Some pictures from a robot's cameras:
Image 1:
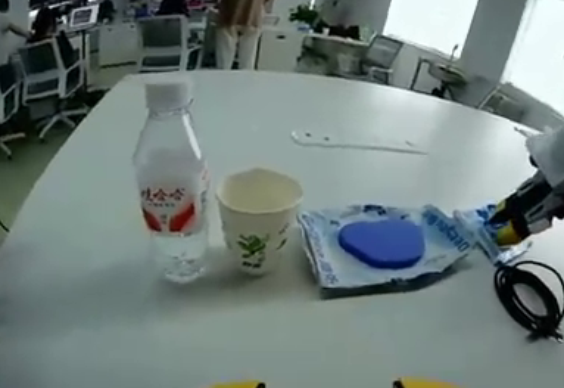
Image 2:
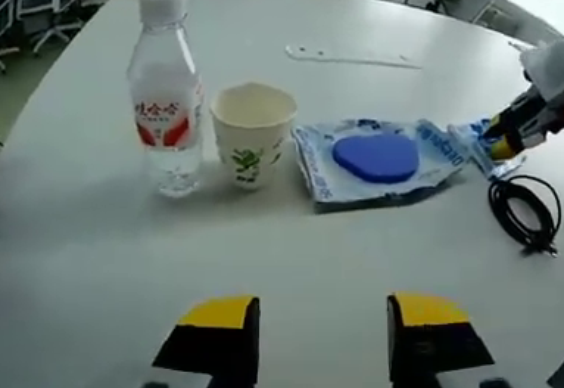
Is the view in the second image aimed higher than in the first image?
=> No.
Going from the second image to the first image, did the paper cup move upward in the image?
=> No.
